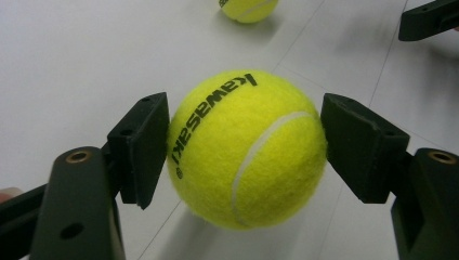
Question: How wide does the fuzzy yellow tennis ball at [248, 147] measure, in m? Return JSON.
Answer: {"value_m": 0.054}

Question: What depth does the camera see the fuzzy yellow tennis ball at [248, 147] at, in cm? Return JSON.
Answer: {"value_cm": 6.6}

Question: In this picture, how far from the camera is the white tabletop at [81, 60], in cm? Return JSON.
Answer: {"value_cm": 20.3}

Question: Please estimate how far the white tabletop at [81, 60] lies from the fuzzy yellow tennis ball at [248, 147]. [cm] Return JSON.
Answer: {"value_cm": 20.3}

